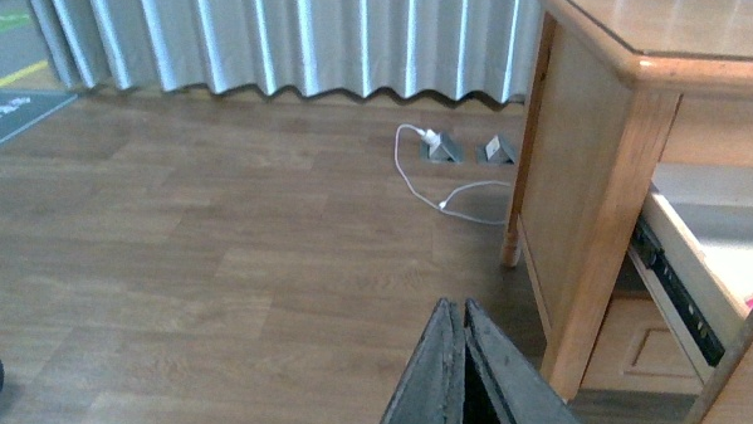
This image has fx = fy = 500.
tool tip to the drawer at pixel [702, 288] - 35 centimetres
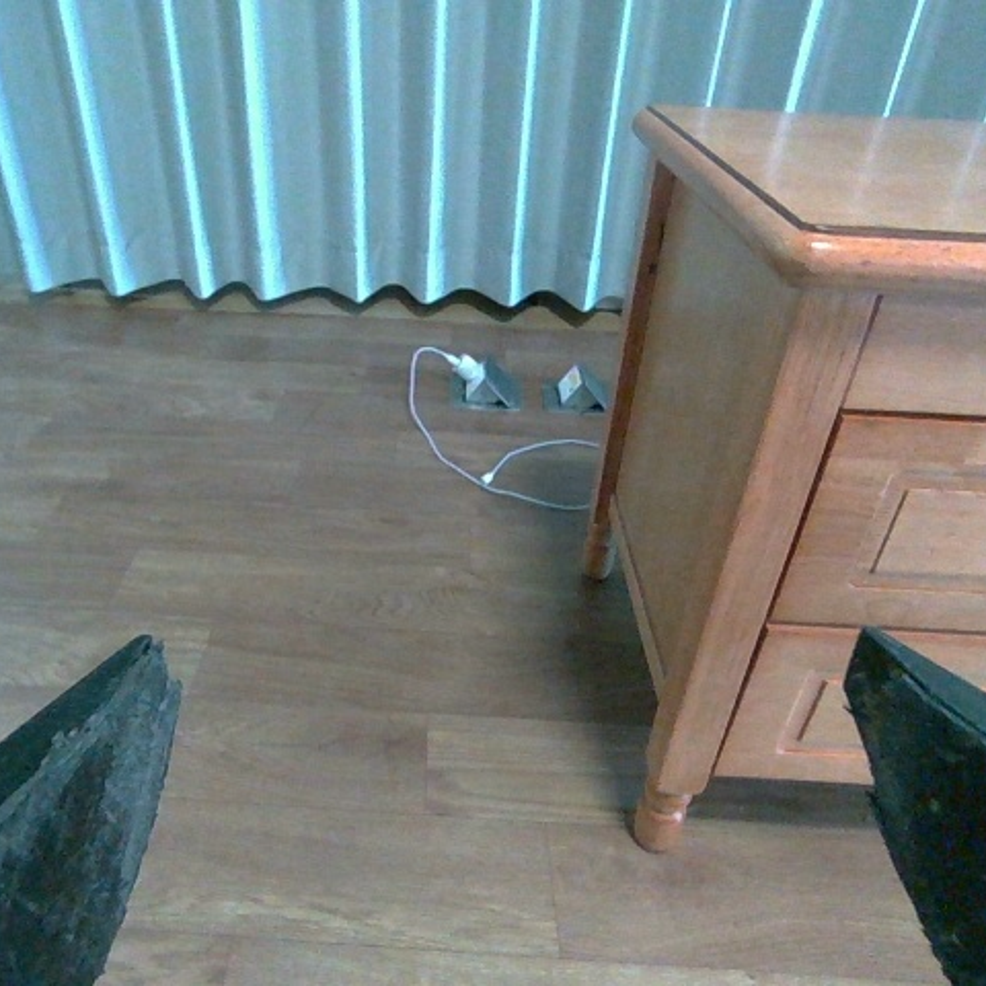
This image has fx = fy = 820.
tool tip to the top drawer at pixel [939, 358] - 41 centimetres
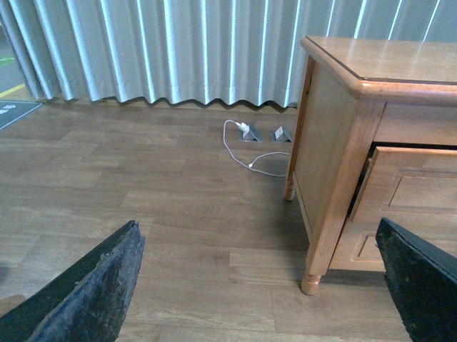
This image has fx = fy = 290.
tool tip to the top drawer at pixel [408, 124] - 41 centimetres
